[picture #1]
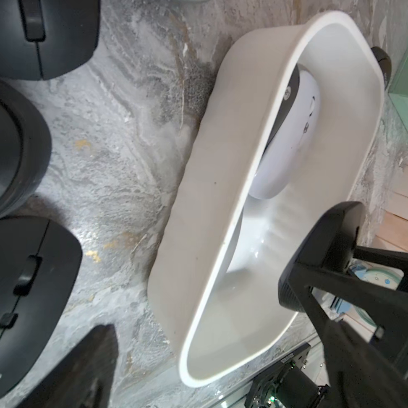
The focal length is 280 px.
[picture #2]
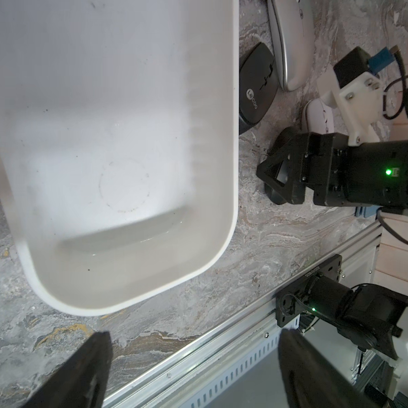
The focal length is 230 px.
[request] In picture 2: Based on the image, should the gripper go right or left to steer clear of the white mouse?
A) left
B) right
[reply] A) left
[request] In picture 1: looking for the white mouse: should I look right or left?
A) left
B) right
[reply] B) right
